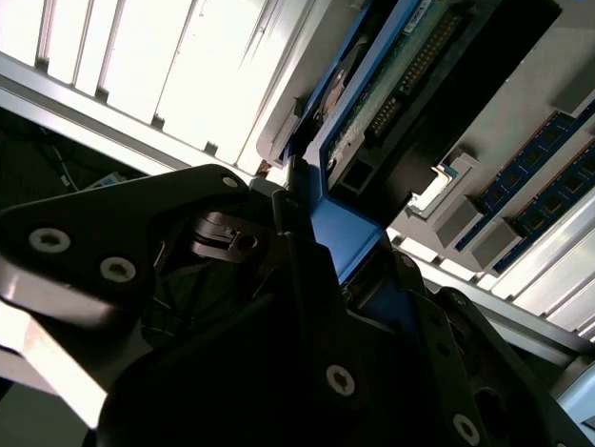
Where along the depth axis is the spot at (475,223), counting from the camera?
25.5 centimeters.
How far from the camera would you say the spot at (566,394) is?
34.1 centimeters.
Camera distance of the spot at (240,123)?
25.8 centimeters.
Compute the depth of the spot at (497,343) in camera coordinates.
10.6 centimeters.
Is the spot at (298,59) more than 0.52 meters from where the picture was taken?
No.
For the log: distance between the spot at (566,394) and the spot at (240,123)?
37.3 centimeters.
